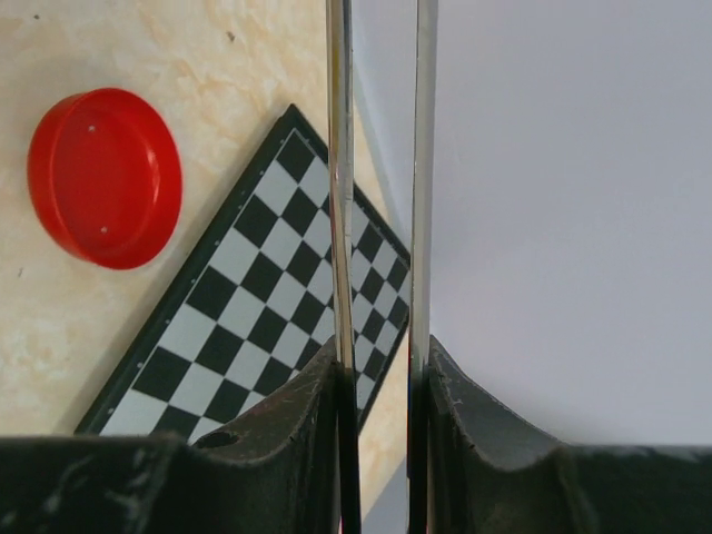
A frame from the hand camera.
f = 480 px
Operator: What is the distance between the camera and the surface at column 362, row 364? A rough figure will do. Tell me briefly.
Robot: Maybe 568mm.
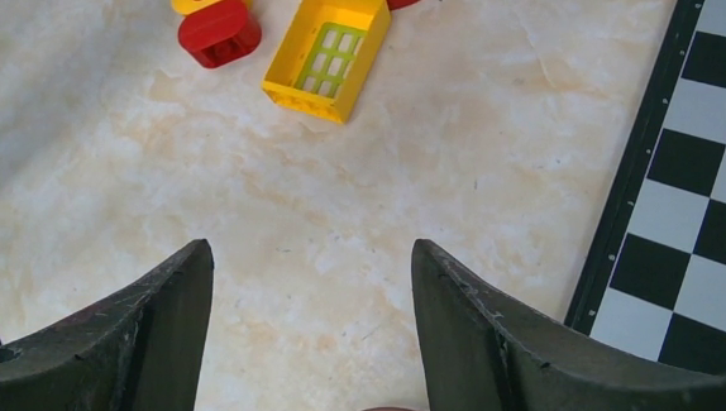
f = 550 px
Operator: What is the distance between the camera and the surface at column 635, row 66? A rough figure will do. Tell me briefly.
Robot: Maybe 382mm.
